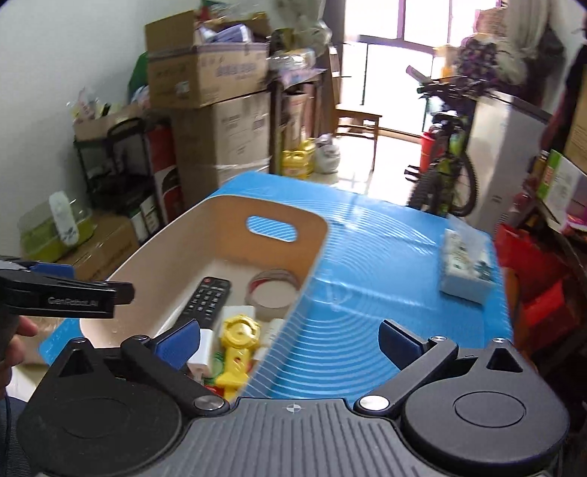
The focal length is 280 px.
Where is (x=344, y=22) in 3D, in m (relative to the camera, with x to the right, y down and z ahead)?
(0.405, -1.783, 1.756)

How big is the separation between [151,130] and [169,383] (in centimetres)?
121.1

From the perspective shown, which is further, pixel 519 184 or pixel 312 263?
pixel 519 184

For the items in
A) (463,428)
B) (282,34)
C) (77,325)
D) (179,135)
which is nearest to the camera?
(463,428)

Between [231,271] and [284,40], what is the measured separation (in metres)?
1.785

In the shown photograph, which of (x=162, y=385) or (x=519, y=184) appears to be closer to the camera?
(x=162, y=385)

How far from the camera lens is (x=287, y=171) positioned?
1.612 m

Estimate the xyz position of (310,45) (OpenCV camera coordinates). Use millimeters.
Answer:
(110, -1278, 1522)

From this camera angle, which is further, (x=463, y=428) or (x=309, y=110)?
(x=309, y=110)

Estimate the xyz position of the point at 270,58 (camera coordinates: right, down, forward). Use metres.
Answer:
(-0.112, -0.876, 1.151)

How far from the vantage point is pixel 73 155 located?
94.4 centimetres

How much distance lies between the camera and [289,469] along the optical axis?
3.6 cm

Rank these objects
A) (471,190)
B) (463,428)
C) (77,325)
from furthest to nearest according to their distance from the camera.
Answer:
(471,190) → (77,325) → (463,428)

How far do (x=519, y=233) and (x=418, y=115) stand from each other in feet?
7.636

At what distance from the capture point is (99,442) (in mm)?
33

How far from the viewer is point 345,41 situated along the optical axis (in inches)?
74.44

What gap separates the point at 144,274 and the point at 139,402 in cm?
30.7

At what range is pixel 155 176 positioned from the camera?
110.7 cm

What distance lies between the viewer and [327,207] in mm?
629

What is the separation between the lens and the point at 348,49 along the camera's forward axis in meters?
2.052

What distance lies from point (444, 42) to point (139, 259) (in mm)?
3252

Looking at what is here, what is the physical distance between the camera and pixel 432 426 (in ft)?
0.138

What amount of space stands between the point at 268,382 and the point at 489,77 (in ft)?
7.006
